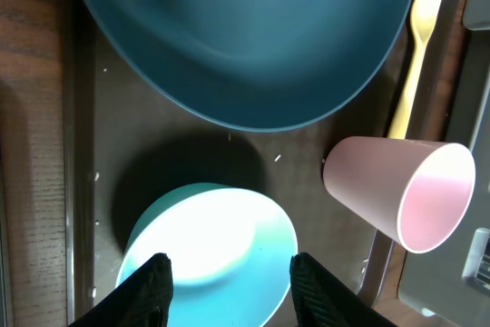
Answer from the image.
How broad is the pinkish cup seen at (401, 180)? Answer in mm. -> 67 mm
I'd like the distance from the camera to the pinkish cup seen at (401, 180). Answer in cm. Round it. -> 18 cm
